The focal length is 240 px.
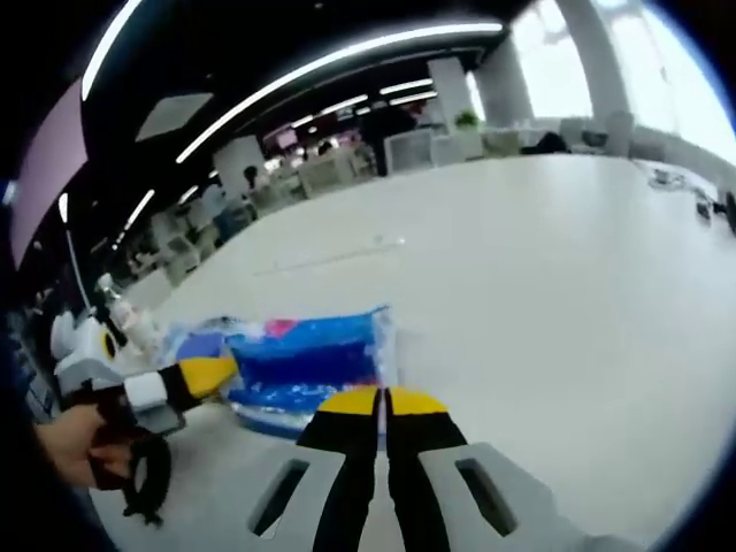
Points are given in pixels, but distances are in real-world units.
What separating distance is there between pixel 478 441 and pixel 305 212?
789mm

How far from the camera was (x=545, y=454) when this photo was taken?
81 millimetres

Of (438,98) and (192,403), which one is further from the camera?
(438,98)

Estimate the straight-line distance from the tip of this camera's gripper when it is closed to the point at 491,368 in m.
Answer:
0.066

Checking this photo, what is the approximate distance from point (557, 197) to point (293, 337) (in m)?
0.460

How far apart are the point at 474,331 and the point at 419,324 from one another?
0.047m

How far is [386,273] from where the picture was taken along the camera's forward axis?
0.933ft

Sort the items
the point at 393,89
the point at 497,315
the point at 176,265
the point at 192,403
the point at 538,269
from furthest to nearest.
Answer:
1. the point at 393,89
2. the point at 176,265
3. the point at 538,269
4. the point at 497,315
5. the point at 192,403

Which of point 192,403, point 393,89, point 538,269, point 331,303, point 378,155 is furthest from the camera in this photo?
point 393,89

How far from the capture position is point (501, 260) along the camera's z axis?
23.7cm

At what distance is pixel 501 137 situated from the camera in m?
2.409

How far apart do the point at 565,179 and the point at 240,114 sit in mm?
5557

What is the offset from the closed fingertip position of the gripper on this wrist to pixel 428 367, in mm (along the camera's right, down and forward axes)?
(24, 6, 34)

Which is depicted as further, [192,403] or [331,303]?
[331,303]

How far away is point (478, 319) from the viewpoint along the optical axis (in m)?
0.183

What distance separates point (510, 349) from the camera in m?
0.150

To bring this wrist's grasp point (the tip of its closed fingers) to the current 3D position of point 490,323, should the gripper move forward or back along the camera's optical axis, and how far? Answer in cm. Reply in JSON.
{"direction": "forward", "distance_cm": 4.7}

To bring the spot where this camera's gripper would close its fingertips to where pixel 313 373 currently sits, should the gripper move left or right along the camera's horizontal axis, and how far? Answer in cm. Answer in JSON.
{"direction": "left", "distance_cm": 5.4}

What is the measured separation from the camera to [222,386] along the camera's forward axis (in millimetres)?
140

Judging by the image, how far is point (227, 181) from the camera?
165.88 inches

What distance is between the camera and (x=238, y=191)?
14.364ft

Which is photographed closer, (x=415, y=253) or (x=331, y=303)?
(x=331, y=303)

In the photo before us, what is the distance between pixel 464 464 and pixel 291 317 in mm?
244

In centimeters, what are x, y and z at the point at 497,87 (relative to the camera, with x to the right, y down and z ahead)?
(231.7, -376.0, 320.0)

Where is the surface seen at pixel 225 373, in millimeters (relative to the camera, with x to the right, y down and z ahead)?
(-109, 66, 140)

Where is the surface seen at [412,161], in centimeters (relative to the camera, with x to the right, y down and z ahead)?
(27.3, -96.4, 179.3)

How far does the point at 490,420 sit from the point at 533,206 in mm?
347
